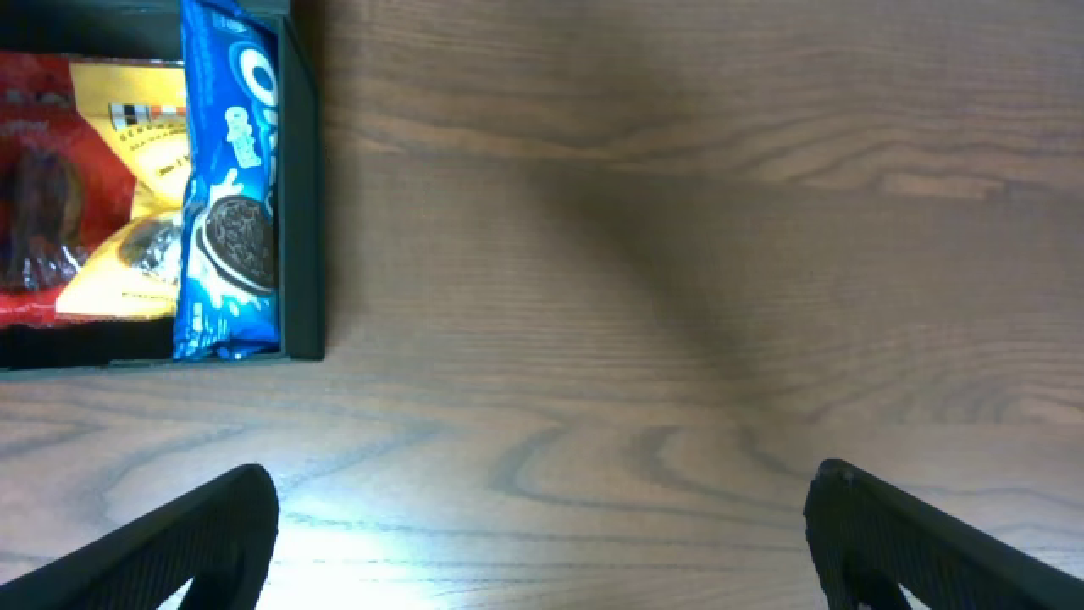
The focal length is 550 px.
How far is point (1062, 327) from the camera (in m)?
0.444
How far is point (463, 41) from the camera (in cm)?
38.6
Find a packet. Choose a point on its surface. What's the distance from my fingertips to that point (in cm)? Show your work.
Where the fingertips would meet: pixel (536, 504), depth ≈ 9.5 cm
Packet: pixel (227, 307), depth ≈ 24.2 cm
Forward = object depth - fingertip depth = 24.2 - 9.5 = 14.7 cm
Right of the fingertips ≈ -13.7 cm
Down from the fingertips ≈ -3.2 cm
Distance = √(forward² + right² + down²) = √(14.7² + (-13.7)² + (-3.2)²) = 20.3 cm
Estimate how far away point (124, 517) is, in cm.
31.1
